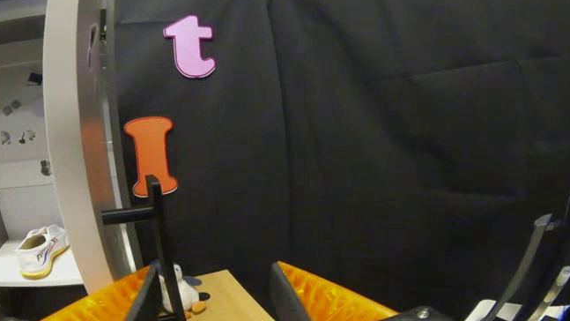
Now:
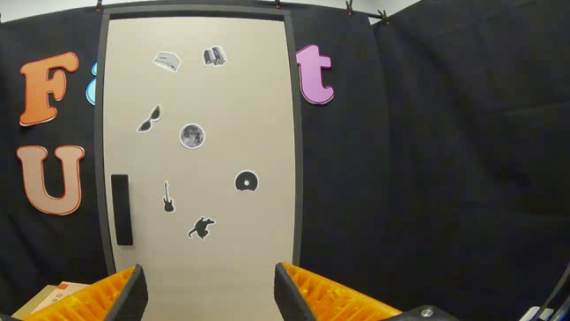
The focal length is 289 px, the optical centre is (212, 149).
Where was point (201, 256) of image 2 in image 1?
hidden
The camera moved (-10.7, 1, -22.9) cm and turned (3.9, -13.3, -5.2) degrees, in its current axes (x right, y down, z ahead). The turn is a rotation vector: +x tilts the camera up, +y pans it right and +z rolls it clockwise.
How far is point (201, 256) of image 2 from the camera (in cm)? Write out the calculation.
Same point in image 1: hidden, so can't triangulate
Estimated depth ≈ 51.5 cm
